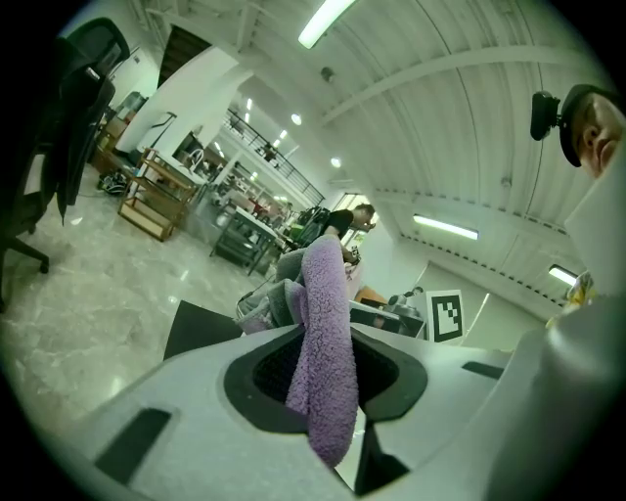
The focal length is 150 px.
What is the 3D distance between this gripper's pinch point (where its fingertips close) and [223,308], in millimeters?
1523

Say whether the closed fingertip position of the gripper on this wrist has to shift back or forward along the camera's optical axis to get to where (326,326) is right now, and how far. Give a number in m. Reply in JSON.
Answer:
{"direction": "back", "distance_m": 0.032}

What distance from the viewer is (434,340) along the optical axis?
0.129 m

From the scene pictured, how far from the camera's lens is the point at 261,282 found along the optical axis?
2.291 meters

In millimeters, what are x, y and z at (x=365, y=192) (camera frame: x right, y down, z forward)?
(1081, -1378, 3248)

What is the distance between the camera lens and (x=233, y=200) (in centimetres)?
289.5

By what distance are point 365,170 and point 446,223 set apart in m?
1.948

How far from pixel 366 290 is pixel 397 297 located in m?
4.482

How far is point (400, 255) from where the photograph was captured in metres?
4.215

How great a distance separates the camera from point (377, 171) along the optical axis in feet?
8.899

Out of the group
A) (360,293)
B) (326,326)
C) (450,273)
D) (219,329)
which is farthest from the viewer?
(360,293)

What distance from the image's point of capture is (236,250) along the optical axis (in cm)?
221.2

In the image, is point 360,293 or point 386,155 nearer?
point 386,155

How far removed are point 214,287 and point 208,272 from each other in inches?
10.03

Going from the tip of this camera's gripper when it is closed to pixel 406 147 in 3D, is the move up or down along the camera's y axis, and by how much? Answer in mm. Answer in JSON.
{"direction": "up", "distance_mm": 1601}

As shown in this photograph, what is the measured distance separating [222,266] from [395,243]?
466.1 cm

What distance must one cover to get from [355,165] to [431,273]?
3473mm

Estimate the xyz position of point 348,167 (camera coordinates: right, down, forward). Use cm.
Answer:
(62.9, -176.7, 286.8)

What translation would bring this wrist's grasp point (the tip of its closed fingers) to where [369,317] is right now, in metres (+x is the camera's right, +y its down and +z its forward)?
(0.048, 0.021, 0.043)

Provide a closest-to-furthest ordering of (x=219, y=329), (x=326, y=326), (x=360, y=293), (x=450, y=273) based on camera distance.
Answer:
(x=326, y=326), (x=219, y=329), (x=450, y=273), (x=360, y=293)

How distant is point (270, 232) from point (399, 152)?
241.3cm

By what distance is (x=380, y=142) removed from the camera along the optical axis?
1.980m

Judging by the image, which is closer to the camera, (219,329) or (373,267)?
(219,329)

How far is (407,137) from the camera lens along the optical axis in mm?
1590

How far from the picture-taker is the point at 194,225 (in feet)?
6.033

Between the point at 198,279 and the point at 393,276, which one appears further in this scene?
the point at 393,276

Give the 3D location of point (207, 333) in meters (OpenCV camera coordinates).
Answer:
(-0.176, 0.130, 0.185)
